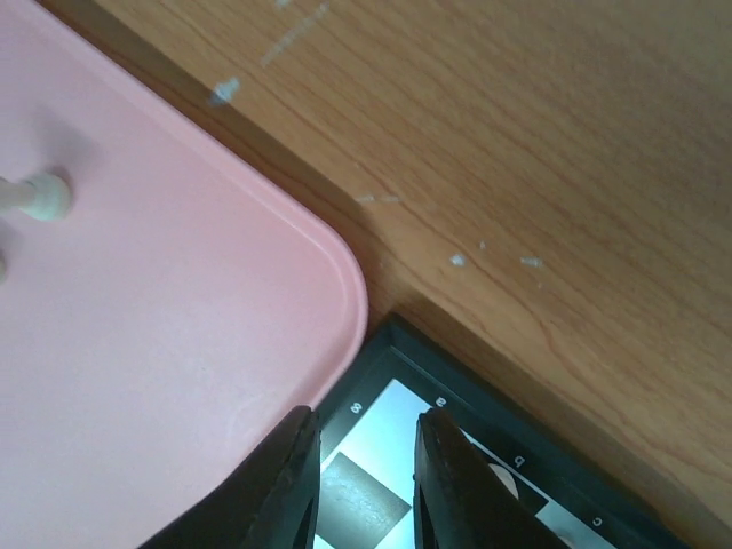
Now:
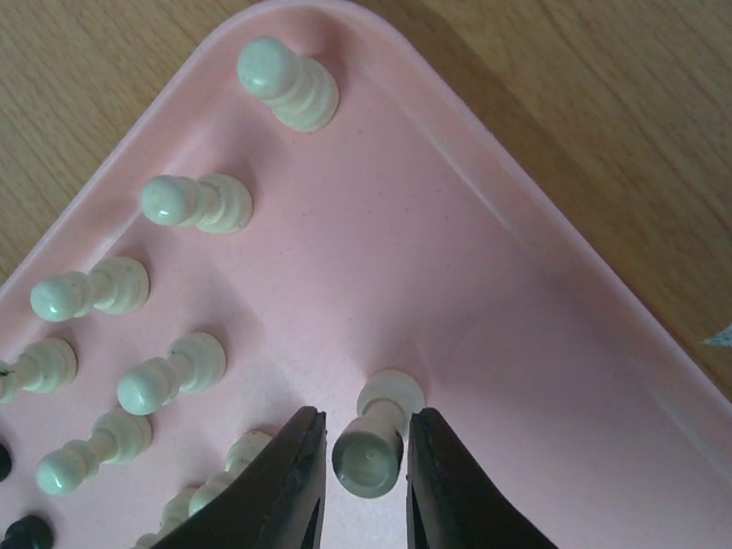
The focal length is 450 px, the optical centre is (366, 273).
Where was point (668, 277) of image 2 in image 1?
[177, 69]
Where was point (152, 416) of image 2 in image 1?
out of view
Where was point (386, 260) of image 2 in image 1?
[21, 104]
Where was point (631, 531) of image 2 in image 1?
[202, 233]
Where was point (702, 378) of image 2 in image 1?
[177, 111]
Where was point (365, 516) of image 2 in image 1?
[61, 285]
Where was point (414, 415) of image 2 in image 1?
on the gripper
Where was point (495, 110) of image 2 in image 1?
out of view
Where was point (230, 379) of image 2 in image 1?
out of view
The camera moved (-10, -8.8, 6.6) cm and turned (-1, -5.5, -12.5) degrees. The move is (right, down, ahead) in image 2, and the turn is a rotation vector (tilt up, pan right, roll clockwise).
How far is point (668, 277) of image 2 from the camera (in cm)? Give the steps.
Same point in image 1: (177, 69)
Lens distortion: small
Without the rotation = (177, 69) rotated by (1, 5.5, 12.5) degrees = (272, 35)
Parallax in x = 272 − 668 = -396 px
Pixels from centre = 272 − 366 = -94 px
Depth = (focal length × move right − pixels from centre × move ahead) / parallax = (450 × (-10) − (-94) × 6.6) / (-396) = (-4500 − (-620.4)) / (-396) = -3879.6 / (-396) = 9.8 cm
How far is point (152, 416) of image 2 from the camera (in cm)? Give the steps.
Same point in image 1: out of view, so can't triangulate
Depth ≈ 13.3 cm
